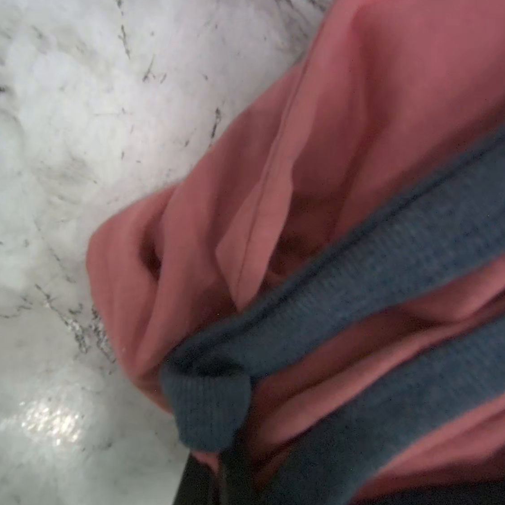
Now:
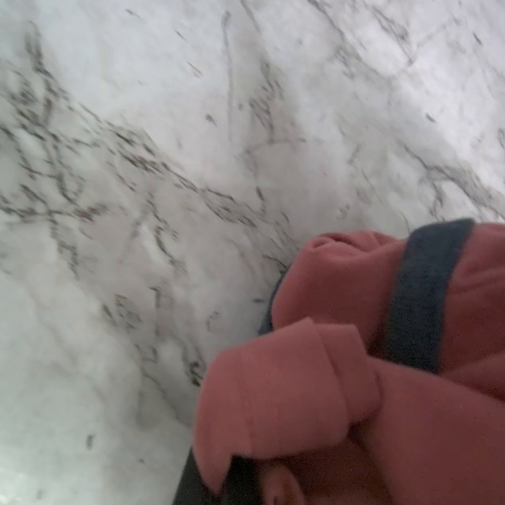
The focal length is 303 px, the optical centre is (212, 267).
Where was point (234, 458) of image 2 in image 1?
on the gripper
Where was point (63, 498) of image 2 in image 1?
out of view
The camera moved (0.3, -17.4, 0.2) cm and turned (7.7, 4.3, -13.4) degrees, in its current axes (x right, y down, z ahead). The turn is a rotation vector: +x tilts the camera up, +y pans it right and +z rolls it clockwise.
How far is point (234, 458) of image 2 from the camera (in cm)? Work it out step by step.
Match in image 1: it moves with the camera, so can't triangulate
Depth by eye ≈ 7.6 cm
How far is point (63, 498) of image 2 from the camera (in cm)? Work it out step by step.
Match in image 1: out of view, so can't triangulate
Depth by eye ≈ 10.7 cm
